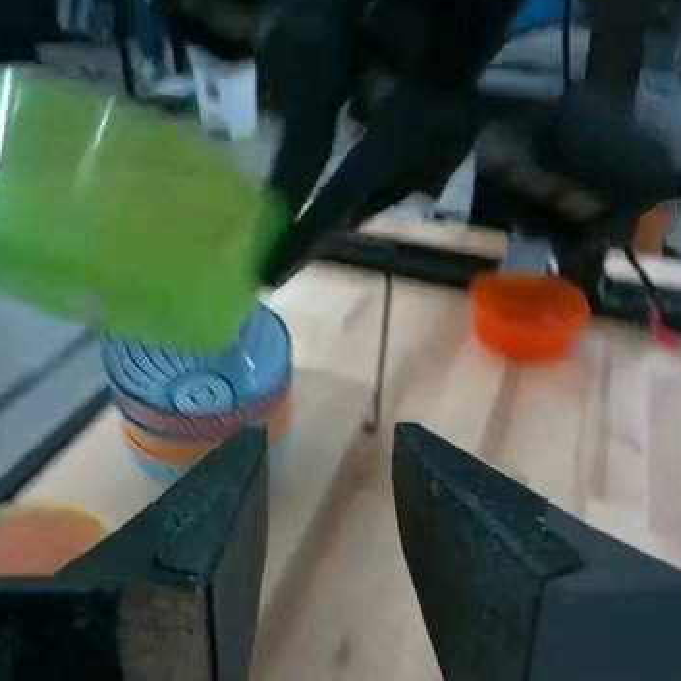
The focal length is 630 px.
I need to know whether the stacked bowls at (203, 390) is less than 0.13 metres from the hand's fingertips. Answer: No.
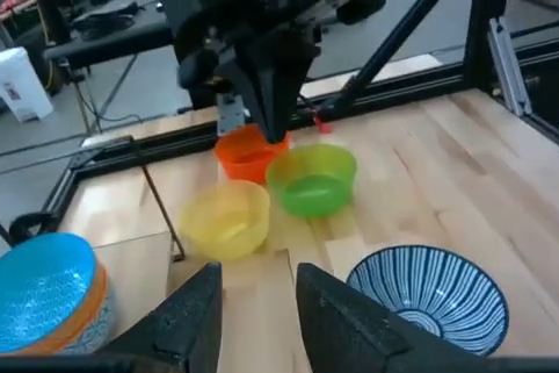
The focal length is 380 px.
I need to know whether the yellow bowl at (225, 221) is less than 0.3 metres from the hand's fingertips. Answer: No.
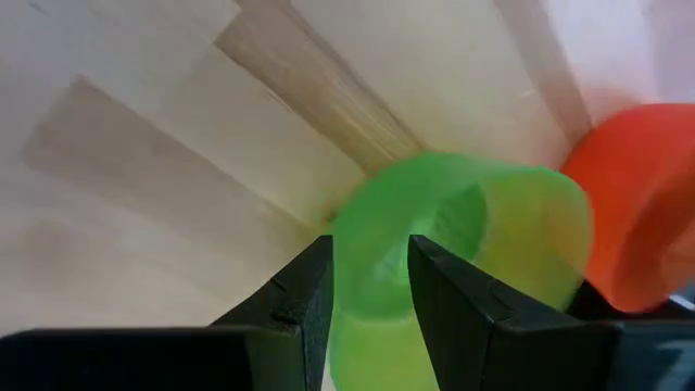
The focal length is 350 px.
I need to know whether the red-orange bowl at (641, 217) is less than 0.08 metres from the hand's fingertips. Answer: No.
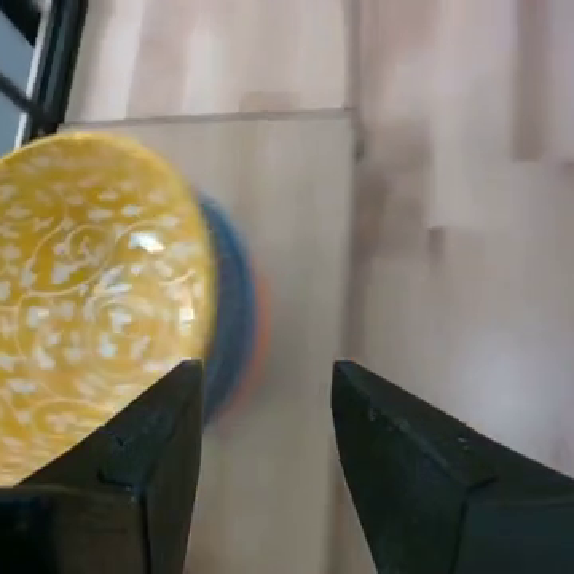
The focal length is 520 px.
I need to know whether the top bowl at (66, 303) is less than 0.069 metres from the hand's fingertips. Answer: No.
